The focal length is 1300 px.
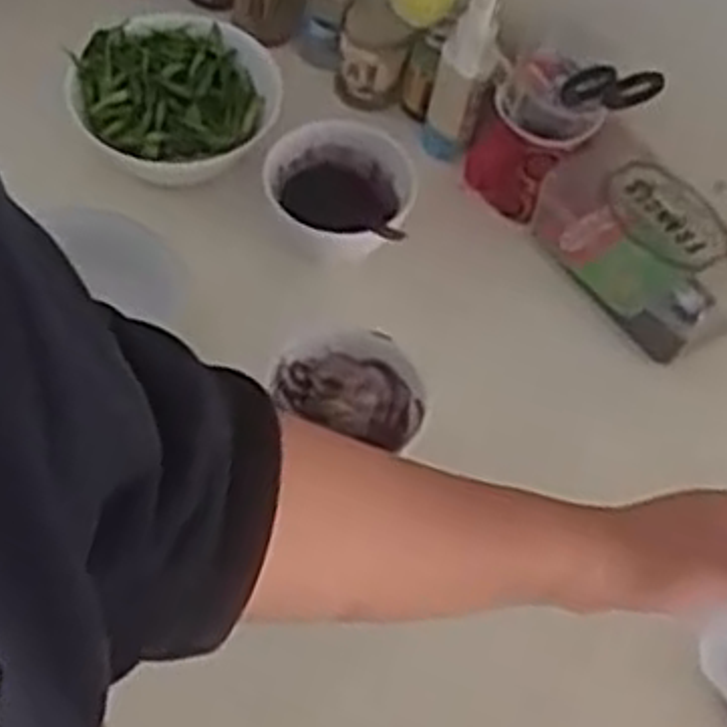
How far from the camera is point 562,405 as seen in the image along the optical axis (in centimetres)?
93.7

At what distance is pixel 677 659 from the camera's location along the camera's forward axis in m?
0.74

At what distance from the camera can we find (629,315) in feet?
2.91

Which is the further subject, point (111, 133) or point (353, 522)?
point (111, 133)

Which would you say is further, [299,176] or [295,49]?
[295,49]

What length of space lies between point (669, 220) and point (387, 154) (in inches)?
7.44

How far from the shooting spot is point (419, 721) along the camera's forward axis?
0.71 metres

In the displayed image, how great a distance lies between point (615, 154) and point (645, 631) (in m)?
0.34

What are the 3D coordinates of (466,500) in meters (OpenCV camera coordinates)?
(0.043, 0.058, 0.556)

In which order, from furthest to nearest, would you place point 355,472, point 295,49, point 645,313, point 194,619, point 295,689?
point 295,49 > point 645,313 > point 295,689 > point 355,472 > point 194,619

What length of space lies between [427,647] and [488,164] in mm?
361

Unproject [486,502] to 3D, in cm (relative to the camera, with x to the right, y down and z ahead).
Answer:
(5.2, 5.9, 56.0)

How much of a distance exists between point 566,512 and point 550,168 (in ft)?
1.23

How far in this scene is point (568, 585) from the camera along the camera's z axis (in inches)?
22.13

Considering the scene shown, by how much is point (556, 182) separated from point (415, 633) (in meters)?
0.35

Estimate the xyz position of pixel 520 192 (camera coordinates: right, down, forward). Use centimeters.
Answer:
(10.8, -11.8, 91.8)

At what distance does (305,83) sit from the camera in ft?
3.34

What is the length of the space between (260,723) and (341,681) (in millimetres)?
51

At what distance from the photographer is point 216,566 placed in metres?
0.48

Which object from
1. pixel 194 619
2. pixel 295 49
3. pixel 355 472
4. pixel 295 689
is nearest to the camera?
pixel 194 619

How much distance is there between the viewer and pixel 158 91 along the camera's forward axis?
0.90m

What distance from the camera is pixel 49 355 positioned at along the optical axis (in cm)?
32.5

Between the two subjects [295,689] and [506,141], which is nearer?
[295,689]
